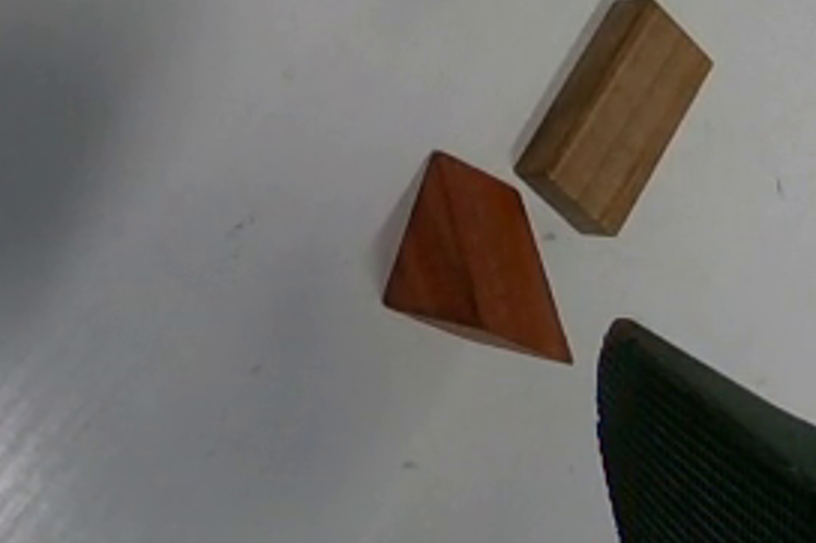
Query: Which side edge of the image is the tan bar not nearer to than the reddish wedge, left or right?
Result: left
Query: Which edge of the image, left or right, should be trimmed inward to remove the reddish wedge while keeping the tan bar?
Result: left
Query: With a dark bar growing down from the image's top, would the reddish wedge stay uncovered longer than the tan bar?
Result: yes
